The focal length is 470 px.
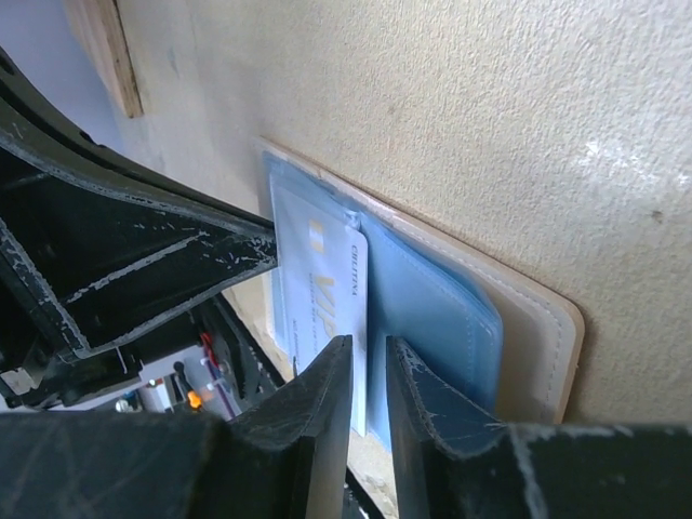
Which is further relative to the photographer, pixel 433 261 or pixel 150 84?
pixel 150 84

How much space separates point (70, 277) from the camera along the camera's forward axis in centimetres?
16.3

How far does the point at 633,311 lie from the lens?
0.258 feet

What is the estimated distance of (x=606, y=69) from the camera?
2.75 inches

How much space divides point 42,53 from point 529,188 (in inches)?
24.63

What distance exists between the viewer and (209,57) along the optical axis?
0.222 metres

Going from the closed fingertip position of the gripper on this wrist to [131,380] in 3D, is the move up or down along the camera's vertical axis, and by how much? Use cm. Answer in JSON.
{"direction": "down", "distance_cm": 7.4}

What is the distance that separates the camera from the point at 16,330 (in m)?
0.155

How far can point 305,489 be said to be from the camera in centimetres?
5.1

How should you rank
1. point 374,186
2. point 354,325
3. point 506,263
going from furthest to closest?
point 354,325
point 374,186
point 506,263

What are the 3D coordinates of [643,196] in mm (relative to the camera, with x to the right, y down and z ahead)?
(47, -10, 71)

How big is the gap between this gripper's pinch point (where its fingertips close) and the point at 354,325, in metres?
0.013

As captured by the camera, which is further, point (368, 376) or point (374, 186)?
point (368, 376)

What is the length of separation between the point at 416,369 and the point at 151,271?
4.45 inches

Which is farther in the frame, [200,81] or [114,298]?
[200,81]

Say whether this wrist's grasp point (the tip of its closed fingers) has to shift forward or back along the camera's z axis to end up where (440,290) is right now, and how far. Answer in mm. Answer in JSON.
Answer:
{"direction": "back", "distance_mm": 32}

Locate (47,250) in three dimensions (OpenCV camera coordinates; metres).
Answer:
(-0.096, -0.003, 0.156)

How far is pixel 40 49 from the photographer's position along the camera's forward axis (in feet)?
1.771

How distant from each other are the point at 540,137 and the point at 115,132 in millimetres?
647

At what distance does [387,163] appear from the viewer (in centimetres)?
12.8

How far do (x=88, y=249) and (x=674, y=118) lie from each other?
0.170 meters

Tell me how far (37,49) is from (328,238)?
556 mm

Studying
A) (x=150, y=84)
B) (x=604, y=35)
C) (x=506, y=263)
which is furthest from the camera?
(x=150, y=84)

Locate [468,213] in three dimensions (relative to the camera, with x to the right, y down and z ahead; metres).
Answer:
(0.028, -0.011, 0.107)

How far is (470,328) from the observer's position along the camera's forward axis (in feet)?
0.357

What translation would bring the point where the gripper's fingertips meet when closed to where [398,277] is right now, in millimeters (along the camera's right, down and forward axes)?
(7, -23, -18)
